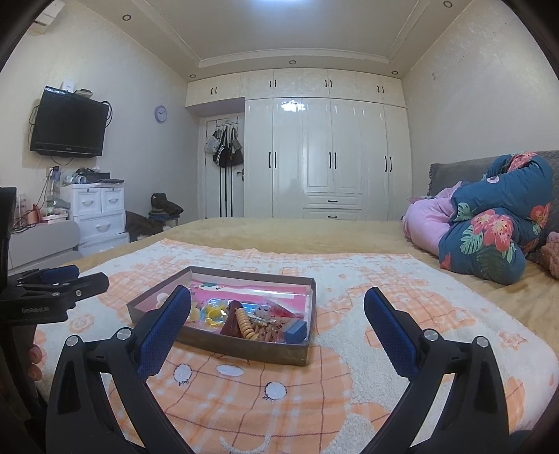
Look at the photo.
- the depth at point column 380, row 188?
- I'd say 264.0cm.
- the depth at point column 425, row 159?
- I'd say 212.1cm.
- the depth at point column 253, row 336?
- I'd say 27.3cm.
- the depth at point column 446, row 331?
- I'd say 24.6cm.
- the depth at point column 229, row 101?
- I'd say 274.3cm.
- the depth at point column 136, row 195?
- I'd say 202.0cm.
